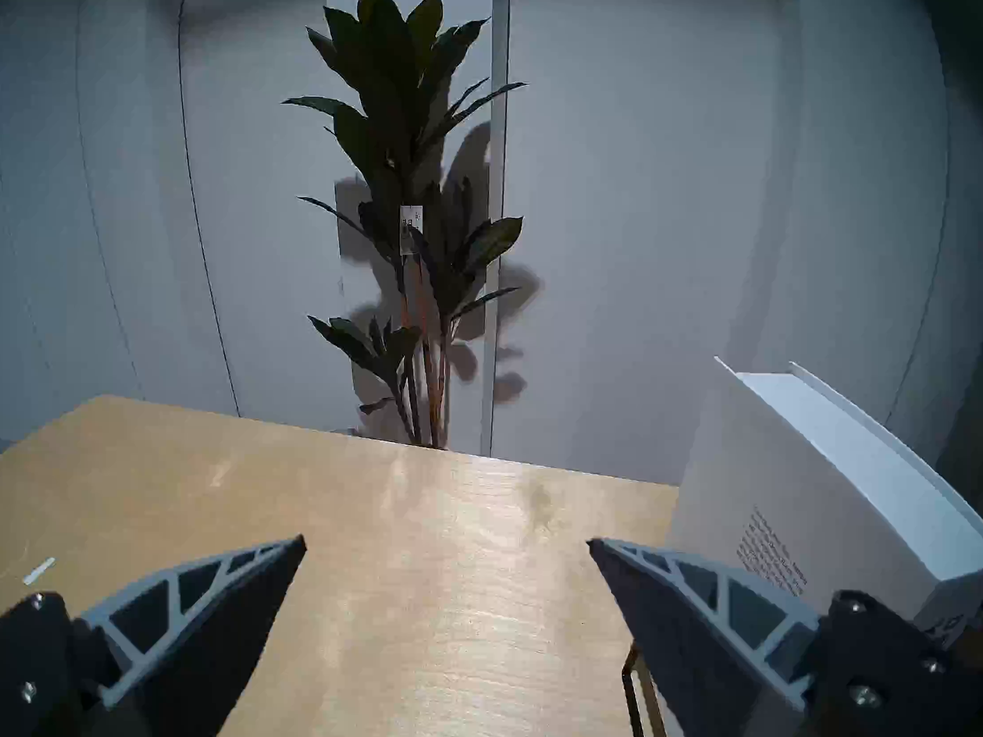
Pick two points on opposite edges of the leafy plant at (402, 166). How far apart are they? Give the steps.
Physical size ~ 102.1 cm
Edge pixels: (399, 415), (405, 18)
Size in pixels = sqrt((405 - 399)**2 + (415 - 18)**2) = 397 px
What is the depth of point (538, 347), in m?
1.549
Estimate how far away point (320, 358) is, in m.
1.837
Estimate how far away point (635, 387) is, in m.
1.505
